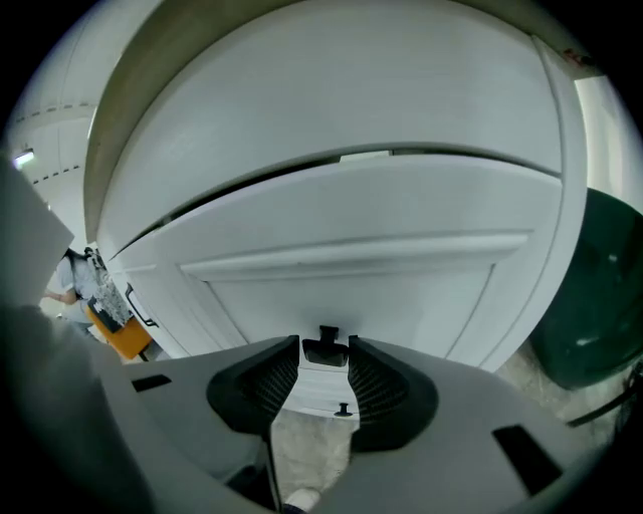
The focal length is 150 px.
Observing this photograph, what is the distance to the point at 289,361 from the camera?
0.096 meters

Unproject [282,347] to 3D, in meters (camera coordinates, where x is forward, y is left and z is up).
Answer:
(0.087, 0.025, -0.055)

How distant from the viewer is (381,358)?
7.0 centimetres

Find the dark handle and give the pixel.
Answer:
[327, 349]

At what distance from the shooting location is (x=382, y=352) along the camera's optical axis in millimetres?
77

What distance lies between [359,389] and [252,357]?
3.07 inches

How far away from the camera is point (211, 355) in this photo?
0.206 feet

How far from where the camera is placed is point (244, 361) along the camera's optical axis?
6.3 cm

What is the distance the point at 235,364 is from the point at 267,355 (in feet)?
0.061

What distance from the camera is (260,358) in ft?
0.224

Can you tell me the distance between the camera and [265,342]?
0.091m

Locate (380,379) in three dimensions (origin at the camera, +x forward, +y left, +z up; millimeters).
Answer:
(66, -31, -63)

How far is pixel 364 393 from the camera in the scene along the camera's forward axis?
0.080 meters
